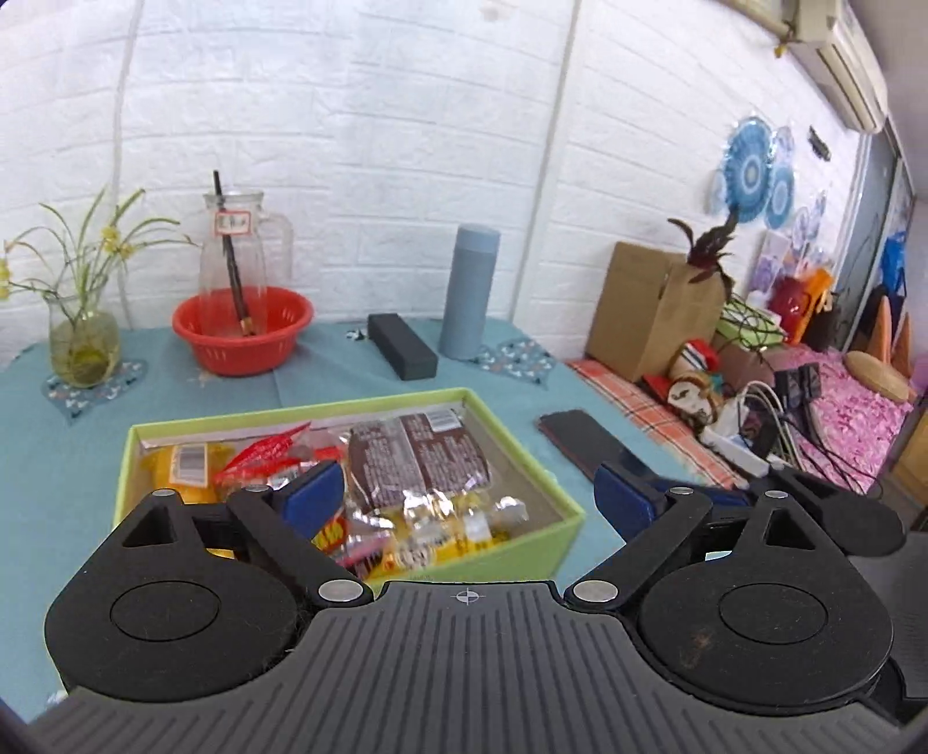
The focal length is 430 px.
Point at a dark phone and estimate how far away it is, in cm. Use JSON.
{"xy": [580, 435], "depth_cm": 49.1}
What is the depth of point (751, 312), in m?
0.977
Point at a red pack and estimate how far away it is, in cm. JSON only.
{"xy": [261, 456], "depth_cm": 25.3}
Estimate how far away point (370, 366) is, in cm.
56.1
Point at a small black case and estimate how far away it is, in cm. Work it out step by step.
Pixel: (402, 347)
Edges: (386, 360), (416, 333)
Apparent span = √((416 − 386)² + (360 − 333)²) = 40 px
Real span ≈ 5.7 cm
Depth = focal length × real span / apparent span = 430 × 5.7 / 40 = 61.3 cm
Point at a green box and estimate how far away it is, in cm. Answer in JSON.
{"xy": [543, 477], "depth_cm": 28.8}
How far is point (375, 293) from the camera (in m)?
0.678
